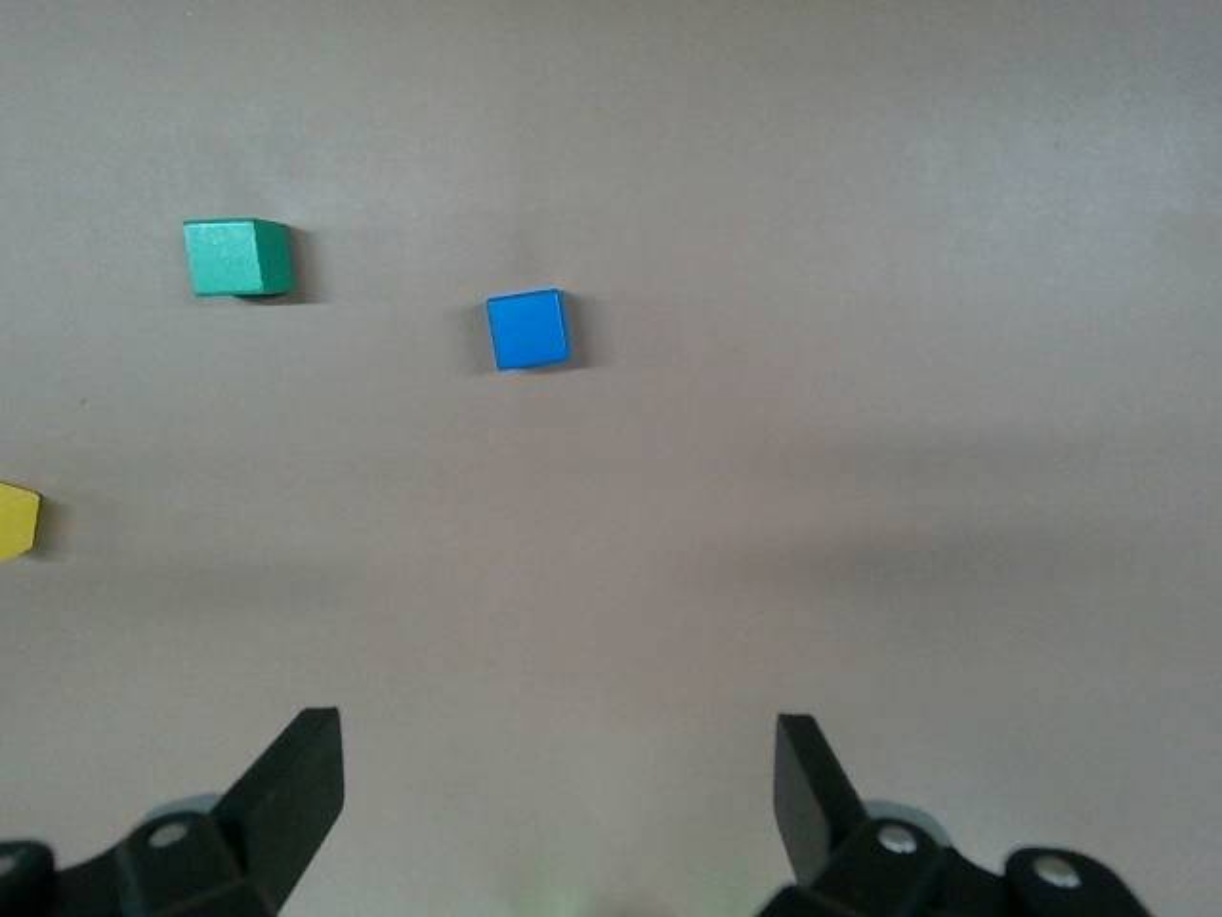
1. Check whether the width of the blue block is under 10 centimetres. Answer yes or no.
Yes.
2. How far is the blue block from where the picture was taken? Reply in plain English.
Roughly 50.2 centimetres.
